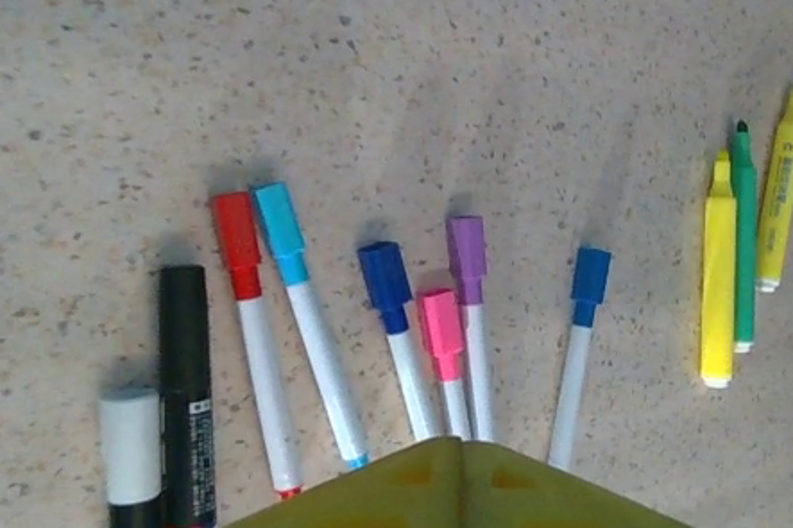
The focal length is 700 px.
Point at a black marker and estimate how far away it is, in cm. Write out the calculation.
Pixel: (187, 374)
Opposite edges: (161, 415), (211, 413)
Size in the image = sqrt((211 - 161)^2 + (415 - 413)^2) = 50 px
True size: about 1.5 cm
Depth = focal length * true size / size in the image = 700 * 1.5 / 50 = 21.0 cm
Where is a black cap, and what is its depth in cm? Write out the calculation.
Pixel: (183, 332)
Opposite edges: (185, 265), (185, 391)
Size in the image = 391 - 265 = 126 px
True size: about 3.8 cm
Depth = focal length * true size / size in the image = 700 * 3.8 / 126 = 21.1 cm
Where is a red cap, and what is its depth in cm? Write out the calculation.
Pixel: (233, 213)
Opposite edges: (229, 193), (252, 298)
Size in the image = sqrt((252 - 229)^2 + (298 - 193)^2) = 107 px
True size: about 3.5 cm
Depth = focal length * true size / size in the image = 700 * 3.5 / 107 = 22.9 cm
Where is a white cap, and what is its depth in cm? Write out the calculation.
Pixel: (131, 410)
Opposite edges: (128, 389), (133, 504)
Size in the image = sqrt((133 - 128)^2 + (504 - 389)^2) = 115 px
True size: about 3.3 cm
Depth = focal length * true size / size in the image = 700 * 3.3 / 115 = 20.1 cm
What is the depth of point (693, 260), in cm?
36.4
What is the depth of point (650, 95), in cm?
34.6
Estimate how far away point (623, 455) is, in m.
0.335
